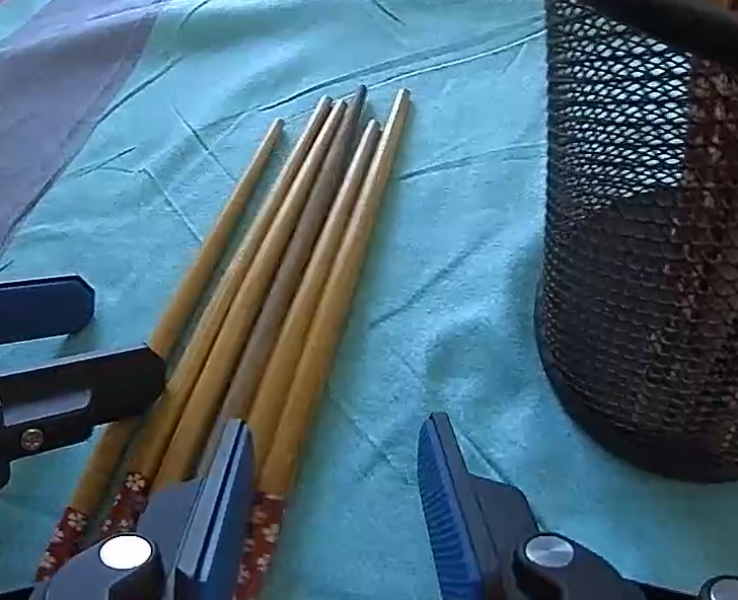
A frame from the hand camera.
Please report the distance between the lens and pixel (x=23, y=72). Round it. 0.27 m.
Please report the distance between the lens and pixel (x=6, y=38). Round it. 0.33 m.
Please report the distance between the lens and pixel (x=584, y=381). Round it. 0.12 m.
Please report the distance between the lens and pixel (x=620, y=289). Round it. 0.09 m.
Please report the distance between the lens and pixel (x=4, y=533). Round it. 0.12 m.
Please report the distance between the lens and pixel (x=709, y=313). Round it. 0.08 m.
